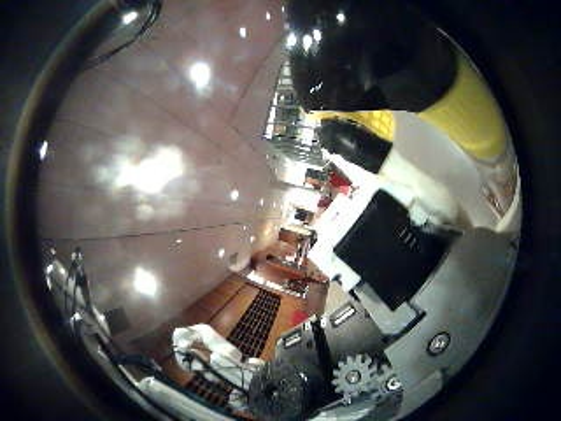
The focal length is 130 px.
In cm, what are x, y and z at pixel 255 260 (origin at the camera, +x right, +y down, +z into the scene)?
(-114.5, 261.5, 623.3)

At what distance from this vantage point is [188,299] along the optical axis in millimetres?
2586

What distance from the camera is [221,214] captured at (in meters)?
3.384

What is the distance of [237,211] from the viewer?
4.061 m

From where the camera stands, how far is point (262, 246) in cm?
691.0

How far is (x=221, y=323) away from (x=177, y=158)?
3839 millimetres

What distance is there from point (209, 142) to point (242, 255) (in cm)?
422.4

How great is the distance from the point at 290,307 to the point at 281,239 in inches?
141.00

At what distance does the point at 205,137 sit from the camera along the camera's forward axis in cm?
223.4

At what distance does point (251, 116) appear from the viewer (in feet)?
10.852

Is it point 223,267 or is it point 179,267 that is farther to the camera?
point 223,267

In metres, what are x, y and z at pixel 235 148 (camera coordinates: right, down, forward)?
(-1.095, -1.517, 3.171)

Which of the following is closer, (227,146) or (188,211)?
(188,211)

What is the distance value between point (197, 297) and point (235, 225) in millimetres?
2480

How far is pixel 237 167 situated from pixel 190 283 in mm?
3274

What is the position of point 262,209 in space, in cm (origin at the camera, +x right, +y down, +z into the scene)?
(-70.6, 10.4, 574.0)

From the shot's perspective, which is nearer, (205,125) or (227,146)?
(205,125)

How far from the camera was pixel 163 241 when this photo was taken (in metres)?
1.883

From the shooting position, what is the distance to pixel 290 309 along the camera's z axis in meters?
3.521

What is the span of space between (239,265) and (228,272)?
0.666m

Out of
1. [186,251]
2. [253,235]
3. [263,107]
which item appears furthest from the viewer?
[253,235]

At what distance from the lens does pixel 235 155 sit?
326.2 cm

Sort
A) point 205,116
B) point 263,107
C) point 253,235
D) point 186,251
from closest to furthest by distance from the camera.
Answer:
point 205,116
point 186,251
point 263,107
point 253,235
